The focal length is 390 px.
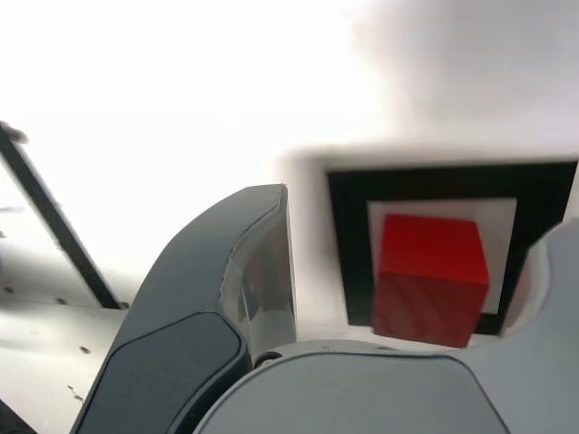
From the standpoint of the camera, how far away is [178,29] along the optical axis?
0.155m

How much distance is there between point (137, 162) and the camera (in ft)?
0.656

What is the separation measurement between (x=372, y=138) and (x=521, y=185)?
63 mm

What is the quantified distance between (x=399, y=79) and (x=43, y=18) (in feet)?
0.503

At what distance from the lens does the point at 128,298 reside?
276 millimetres

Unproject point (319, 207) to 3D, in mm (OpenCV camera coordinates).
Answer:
(14, -5, 189)

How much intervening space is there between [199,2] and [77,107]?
0.086 m

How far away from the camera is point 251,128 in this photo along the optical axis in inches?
6.79

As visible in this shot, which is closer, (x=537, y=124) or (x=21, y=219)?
(x=537, y=124)

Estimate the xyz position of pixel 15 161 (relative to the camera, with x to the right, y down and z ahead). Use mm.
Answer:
(-160, -32, 222)

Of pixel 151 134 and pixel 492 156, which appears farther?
pixel 151 134

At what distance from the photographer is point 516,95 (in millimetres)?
139

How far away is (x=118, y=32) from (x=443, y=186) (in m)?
0.153

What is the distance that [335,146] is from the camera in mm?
168

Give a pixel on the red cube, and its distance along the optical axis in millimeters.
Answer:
(432,279), 148 millimeters

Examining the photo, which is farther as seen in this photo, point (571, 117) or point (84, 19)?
point (84, 19)

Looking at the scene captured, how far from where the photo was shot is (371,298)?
216 millimetres

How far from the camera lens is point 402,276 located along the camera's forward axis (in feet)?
0.496
